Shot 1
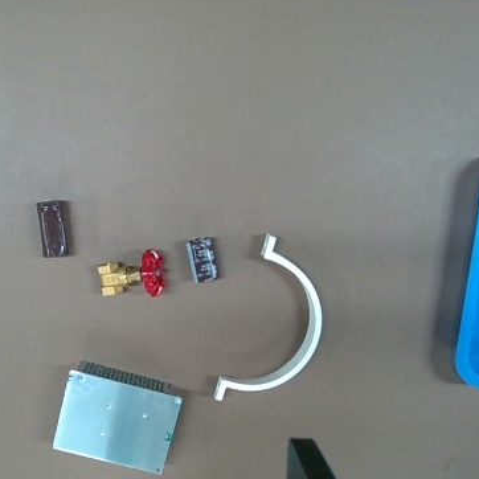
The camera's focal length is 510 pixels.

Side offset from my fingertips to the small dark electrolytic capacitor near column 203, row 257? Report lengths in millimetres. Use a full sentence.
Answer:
In the left-right direction, the small dark electrolytic capacitor near column 203, row 257 is displaced from the claw by 48 mm to the right.
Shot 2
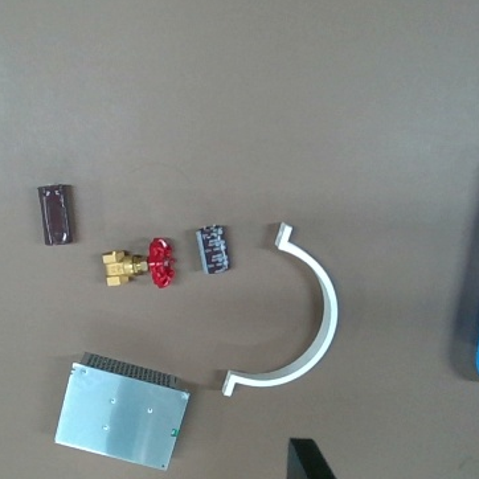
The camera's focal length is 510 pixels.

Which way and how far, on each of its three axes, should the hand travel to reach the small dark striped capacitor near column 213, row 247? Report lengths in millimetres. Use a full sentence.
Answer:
The TCP reaches the small dark striped capacitor near column 213, row 247 after a tool-frame translation of 56 mm to the right, 55 mm up and 373 mm forward.
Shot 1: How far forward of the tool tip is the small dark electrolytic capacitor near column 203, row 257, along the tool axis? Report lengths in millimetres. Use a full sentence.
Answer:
The small dark electrolytic capacitor near column 203, row 257 lies ahead of the gripper tips, along the gripper axis, by 403 mm.
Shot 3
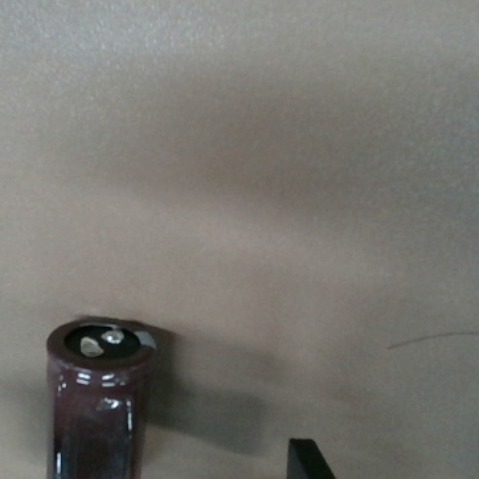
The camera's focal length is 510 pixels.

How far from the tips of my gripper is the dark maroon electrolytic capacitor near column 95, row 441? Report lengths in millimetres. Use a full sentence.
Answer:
Distance from the claw tips to the dark maroon electrolytic capacitor near column 95, row 441 is estimated at 33 mm.
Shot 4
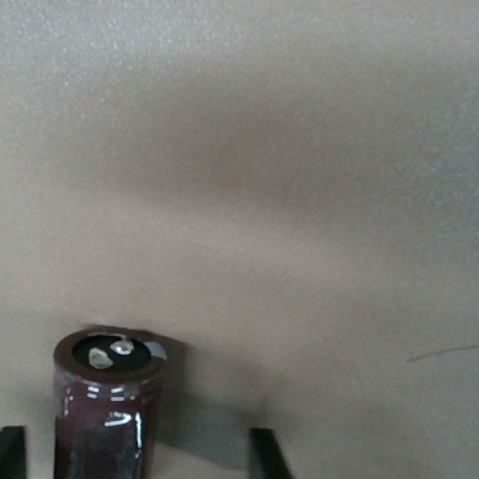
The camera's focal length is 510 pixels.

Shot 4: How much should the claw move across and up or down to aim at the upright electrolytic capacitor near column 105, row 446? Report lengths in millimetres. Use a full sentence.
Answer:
The end effector points straight at the upright electrolytic capacitor near column 105, row 446 after shifting 6 mm to the left and 21 mm up.
